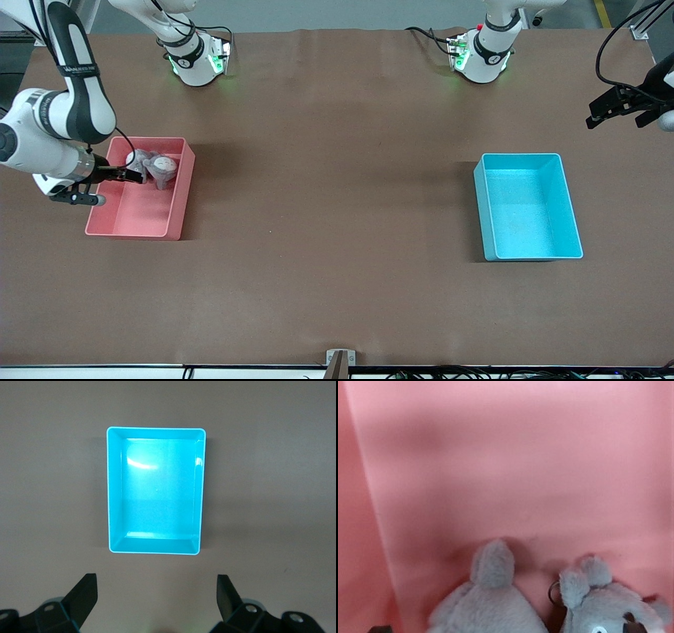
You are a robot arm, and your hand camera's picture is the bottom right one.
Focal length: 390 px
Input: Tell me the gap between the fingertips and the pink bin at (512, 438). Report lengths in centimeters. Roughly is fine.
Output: 14
